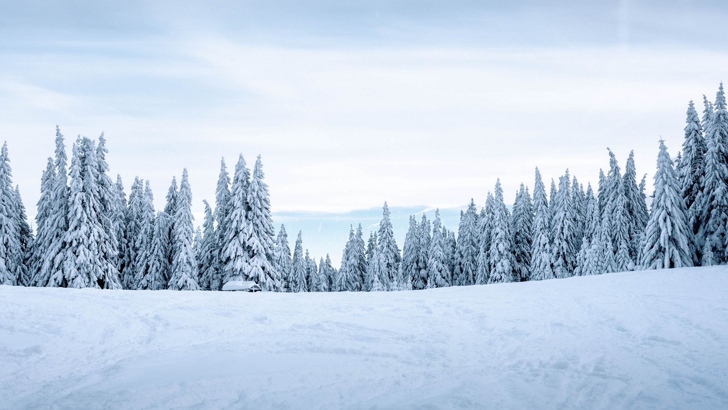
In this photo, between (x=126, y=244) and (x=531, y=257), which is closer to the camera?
(x=126, y=244)

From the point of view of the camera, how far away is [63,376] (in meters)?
8.73

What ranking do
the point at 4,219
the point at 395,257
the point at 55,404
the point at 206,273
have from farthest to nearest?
the point at 395,257 → the point at 206,273 → the point at 4,219 → the point at 55,404

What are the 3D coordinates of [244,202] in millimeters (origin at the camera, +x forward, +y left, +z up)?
(38812, 10393, 248)

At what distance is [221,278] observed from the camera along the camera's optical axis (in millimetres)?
40625

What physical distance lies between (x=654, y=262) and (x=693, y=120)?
12.0m

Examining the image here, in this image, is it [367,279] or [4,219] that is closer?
[4,219]

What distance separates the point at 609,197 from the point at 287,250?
42.5 m

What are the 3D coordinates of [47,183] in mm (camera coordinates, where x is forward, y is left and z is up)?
(41031, 29117, 2009)

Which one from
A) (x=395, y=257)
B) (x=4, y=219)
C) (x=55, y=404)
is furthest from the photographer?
(x=395, y=257)

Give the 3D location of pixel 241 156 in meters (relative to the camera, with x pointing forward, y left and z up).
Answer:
(39.47, 10.84, 4.32)

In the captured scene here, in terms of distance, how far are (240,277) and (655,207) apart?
31.6m

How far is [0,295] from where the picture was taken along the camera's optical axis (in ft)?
52.5

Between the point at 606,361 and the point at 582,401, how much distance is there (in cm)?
275

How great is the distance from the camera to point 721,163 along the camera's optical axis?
31.0m

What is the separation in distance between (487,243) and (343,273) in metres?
23.1

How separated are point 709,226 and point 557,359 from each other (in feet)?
94.3

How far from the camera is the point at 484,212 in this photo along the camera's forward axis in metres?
61.4

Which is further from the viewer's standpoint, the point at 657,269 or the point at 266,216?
the point at 266,216

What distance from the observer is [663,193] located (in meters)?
29.8

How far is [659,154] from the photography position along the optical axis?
102 feet

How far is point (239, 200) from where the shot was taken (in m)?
38.3

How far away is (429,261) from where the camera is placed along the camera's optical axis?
57250 millimetres
